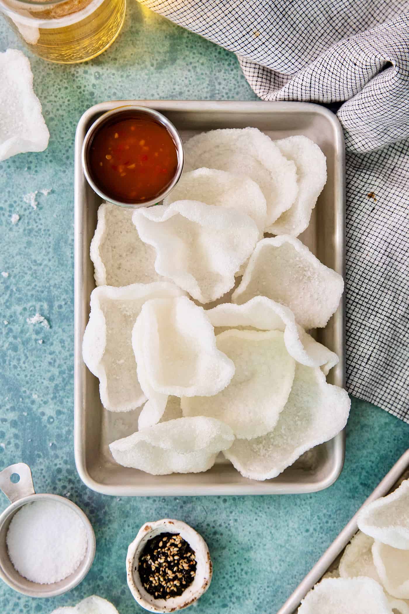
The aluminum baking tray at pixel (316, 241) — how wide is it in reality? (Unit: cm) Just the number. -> 17.0
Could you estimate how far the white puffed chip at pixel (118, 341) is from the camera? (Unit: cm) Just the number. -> 50.4
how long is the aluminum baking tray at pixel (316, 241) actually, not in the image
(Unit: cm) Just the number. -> 24.8
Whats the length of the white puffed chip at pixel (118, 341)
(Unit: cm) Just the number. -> 7.3
